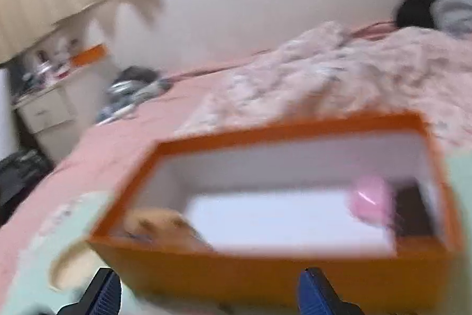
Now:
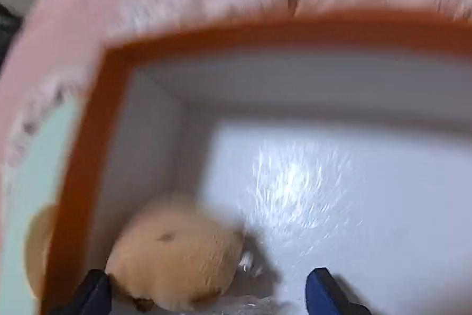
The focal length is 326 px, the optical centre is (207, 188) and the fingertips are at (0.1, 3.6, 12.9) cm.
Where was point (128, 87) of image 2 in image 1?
[156, 169]
